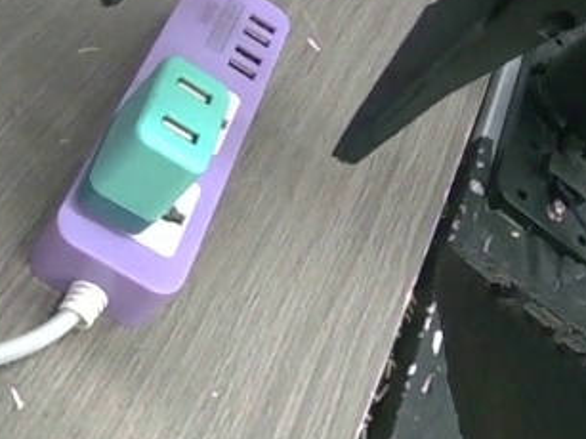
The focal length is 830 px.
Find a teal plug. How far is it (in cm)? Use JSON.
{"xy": [157, 146], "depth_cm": 23.9}
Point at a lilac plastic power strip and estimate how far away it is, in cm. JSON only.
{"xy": [226, 31], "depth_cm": 34.7}
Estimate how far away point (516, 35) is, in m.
0.23
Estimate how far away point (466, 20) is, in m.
0.24
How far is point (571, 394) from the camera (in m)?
0.09
